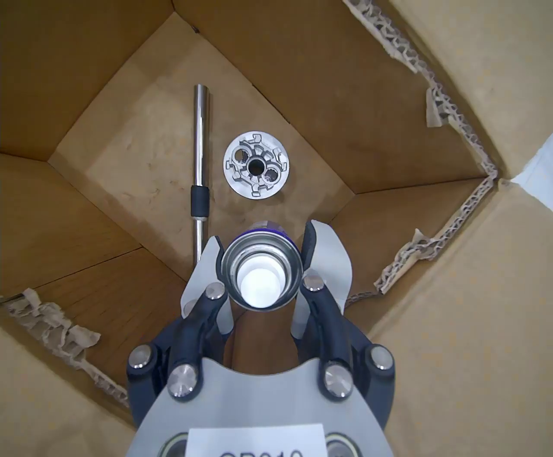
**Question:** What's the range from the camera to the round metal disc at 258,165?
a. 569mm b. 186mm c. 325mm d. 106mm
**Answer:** b.

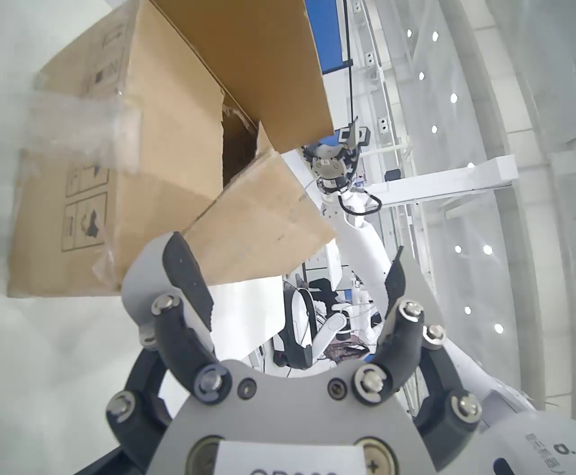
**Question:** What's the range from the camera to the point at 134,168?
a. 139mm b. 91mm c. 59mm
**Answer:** a.

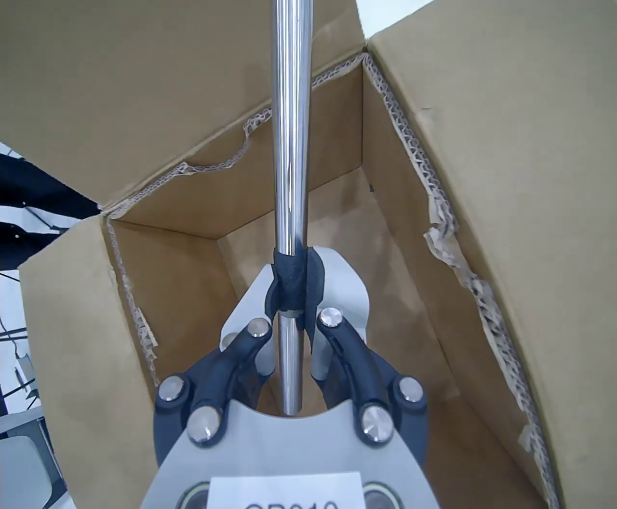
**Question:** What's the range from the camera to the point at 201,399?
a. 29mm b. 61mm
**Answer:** b.

